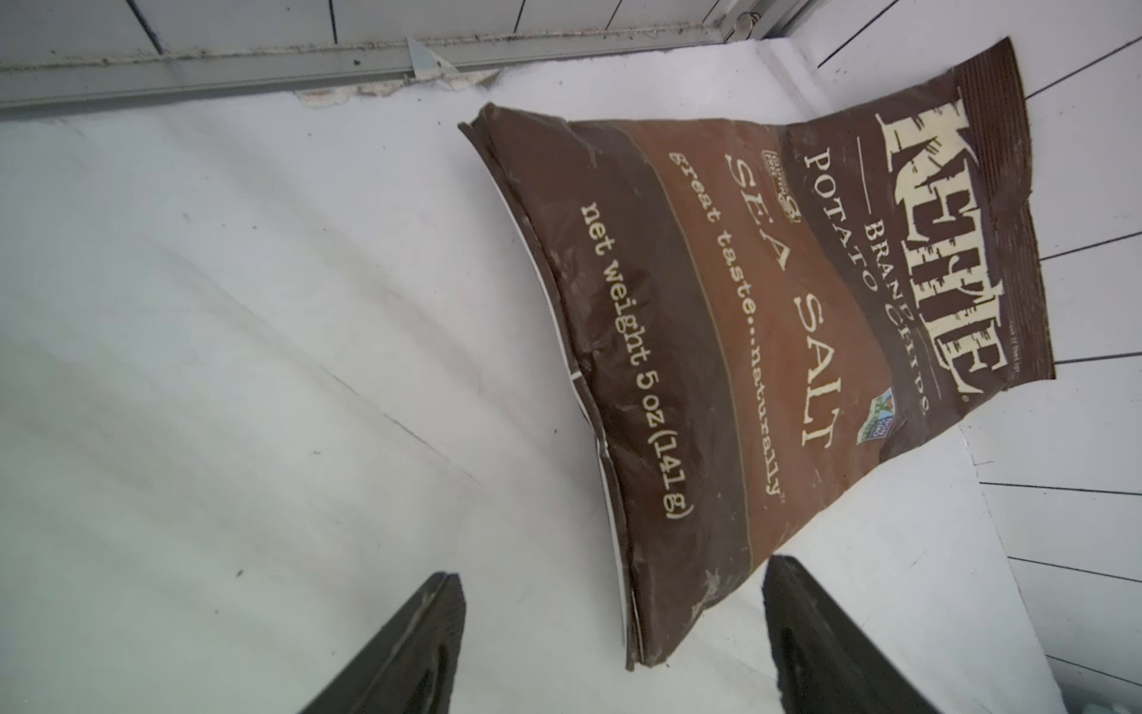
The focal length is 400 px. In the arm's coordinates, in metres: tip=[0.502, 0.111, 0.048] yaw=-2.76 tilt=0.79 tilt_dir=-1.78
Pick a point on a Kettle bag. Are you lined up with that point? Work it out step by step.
Kettle bag: at (742, 346)
Going straight down, the gripper lands at: (535, 547)
Offset right in the image ≈ 0.058 m
Offset up in the image ≈ 0.060 m
Image right, in the arm's axes = (cos(yaw), sin(yaw)) = (cos(-2.76), sin(-2.76)) = (-0.928, -0.372)
Image up, in the arm's axes = (-sin(yaw), cos(yaw)) = (0.372, -0.928)
Move = offset right × image right + offset up × image up = 0.058 × (-0.928, -0.372) + 0.060 × (0.372, -0.928) = (-0.032, -0.077) m
Target = tip + move = (0.502, 0.111) + (-0.032, -0.077) = (0.470, 0.034) m
Distance to move = √((-0.032)² + (-0.077)²) = 0.083 m
Lined up (within 0.02 m)? 0.083 ≥ 0.02, so no
